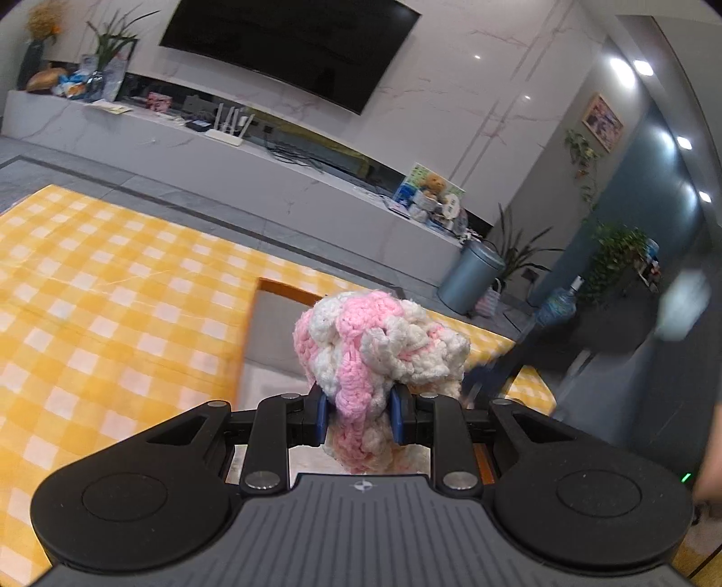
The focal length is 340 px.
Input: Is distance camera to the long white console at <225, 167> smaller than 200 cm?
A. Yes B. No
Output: A.
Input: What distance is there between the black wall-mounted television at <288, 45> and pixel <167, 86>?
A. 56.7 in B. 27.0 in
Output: B.
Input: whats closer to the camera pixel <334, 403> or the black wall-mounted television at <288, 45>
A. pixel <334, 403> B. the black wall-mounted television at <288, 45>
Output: A.
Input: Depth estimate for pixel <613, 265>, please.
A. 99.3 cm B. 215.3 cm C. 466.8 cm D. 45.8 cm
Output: B.
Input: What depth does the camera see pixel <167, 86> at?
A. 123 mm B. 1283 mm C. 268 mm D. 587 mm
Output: B.
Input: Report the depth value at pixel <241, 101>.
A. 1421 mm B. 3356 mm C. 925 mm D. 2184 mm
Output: A.
